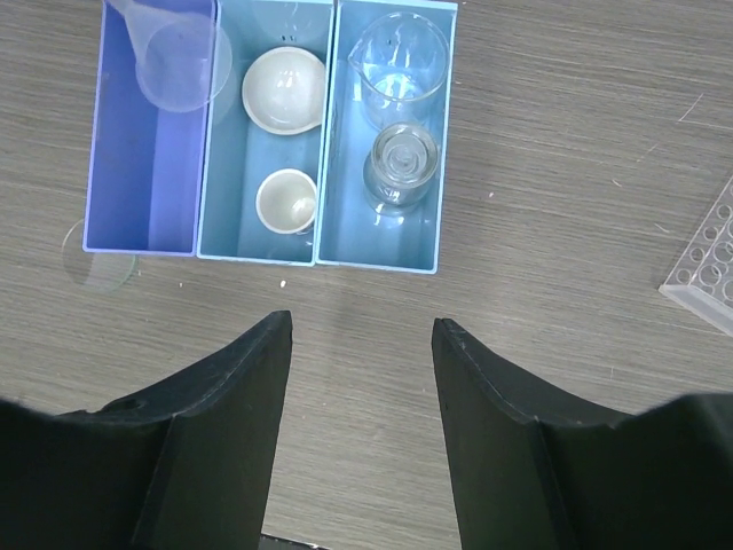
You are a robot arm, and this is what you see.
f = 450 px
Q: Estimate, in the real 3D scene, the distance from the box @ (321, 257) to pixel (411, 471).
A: Approximately 0.180 m
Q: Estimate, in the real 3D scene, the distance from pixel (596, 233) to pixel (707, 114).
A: Approximately 0.125 m
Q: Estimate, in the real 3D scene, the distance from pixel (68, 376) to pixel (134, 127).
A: Approximately 0.200 m
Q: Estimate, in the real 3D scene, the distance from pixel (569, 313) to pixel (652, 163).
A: Approximately 0.131 m
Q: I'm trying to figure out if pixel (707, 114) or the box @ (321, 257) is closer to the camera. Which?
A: The box @ (321, 257)
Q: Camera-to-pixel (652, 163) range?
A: Approximately 0.338 m
